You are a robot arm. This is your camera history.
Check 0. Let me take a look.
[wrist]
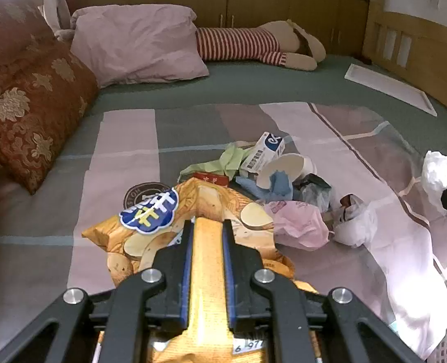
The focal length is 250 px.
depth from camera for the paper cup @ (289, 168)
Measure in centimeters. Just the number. 34.5
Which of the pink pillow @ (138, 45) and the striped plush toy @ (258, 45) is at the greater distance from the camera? striped plush toy
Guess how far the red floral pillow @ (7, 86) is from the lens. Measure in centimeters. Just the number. 30.8
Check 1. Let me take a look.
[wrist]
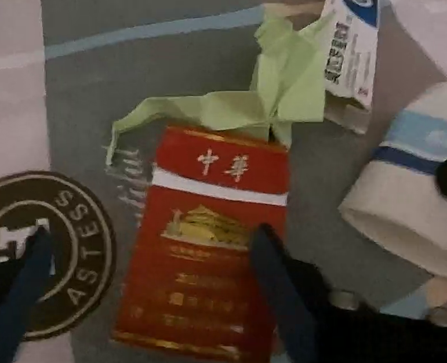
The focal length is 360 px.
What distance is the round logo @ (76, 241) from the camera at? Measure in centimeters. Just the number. 14.3
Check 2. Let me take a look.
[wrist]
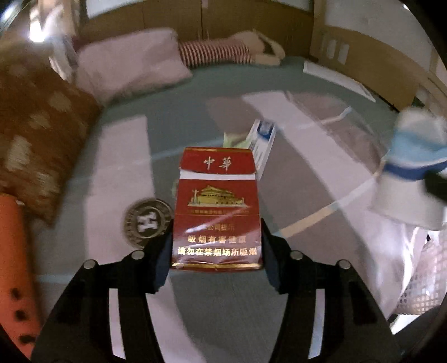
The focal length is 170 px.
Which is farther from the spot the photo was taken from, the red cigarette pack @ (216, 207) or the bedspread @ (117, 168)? bedspread
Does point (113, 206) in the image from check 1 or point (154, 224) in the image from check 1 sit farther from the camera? point (113, 206) in the image from check 1
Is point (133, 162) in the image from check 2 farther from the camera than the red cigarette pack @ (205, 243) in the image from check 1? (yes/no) Yes.
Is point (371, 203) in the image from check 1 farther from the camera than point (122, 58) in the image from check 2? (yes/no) No.
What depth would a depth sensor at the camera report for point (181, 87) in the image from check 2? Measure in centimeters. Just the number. 54.0
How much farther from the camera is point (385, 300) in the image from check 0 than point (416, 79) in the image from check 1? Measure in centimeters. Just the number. 3.8
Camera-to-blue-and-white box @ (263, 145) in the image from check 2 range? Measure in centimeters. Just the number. 29.2
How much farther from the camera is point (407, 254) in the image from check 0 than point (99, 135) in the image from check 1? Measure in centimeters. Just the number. 14.0
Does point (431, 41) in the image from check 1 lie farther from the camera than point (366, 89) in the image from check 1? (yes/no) Yes.
